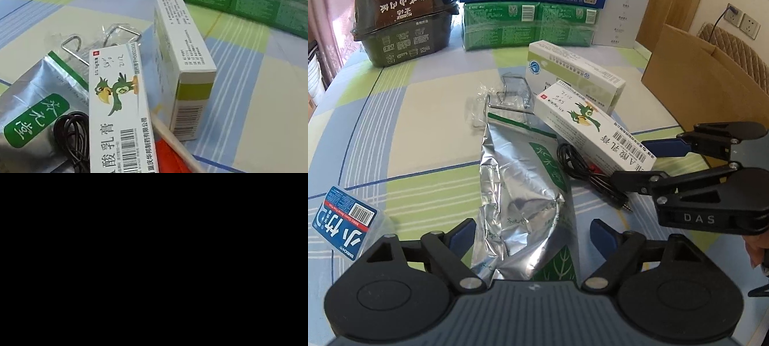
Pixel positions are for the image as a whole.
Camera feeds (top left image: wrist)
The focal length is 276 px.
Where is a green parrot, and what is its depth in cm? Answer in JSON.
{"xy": [122, 88], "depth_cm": 15.4}
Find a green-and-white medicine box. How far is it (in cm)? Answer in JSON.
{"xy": [181, 65], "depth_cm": 16.7}
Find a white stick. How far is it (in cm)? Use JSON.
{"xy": [188, 158], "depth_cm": 18.2}
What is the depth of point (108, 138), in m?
0.14
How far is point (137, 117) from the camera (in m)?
0.14
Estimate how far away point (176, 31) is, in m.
0.19
